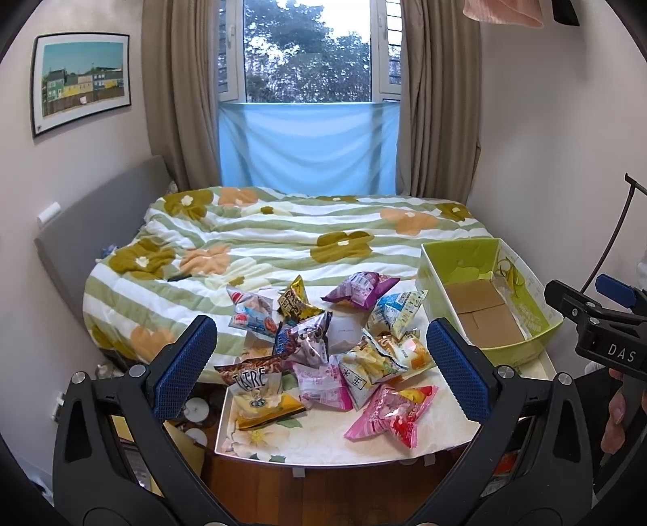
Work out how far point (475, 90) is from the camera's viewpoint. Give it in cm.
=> 118.8 cm
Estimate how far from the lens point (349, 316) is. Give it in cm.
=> 52.3 cm
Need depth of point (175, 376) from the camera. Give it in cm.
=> 7.2 cm
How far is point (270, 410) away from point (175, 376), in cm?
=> 33.0 cm
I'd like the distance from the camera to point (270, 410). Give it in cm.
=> 32.8 cm
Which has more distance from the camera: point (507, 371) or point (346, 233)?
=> point (346, 233)
